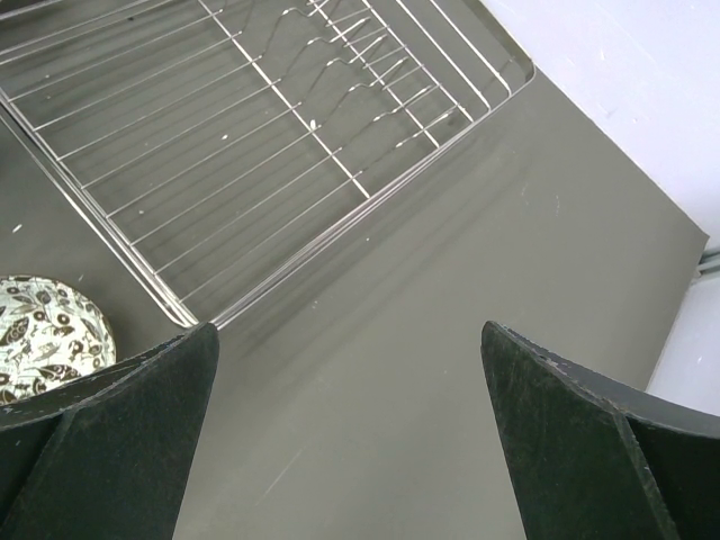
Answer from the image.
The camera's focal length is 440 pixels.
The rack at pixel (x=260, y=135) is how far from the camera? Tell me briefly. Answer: In this image, the depth of the rack at pixel (x=260, y=135) is roughly 431 mm.
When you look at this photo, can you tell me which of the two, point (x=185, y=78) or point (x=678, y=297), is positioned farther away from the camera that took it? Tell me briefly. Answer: Ranking point (x=185, y=78) and point (x=678, y=297) by depth, the farther comes out as point (x=678, y=297).
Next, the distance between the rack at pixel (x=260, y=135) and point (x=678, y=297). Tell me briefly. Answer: The direct distance between the rack at pixel (x=260, y=135) and point (x=678, y=297) works out to 547 mm.
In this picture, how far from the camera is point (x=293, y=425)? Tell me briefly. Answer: From the viewpoint of this photo, point (x=293, y=425) is 366 mm away.
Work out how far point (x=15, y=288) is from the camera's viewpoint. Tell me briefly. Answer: The range from the camera to point (x=15, y=288) is 289 mm.
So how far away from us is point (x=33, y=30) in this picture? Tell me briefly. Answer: The camera sees point (x=33, y=30) at a depth of 388 mm.
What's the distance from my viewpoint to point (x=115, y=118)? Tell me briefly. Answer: Measured from the camera, point (x=115, y=118) is 390 mm away.
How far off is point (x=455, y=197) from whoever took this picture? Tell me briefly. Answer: Relative to the camera, point (x=455, y=197) sits at a depth of 486 mm.
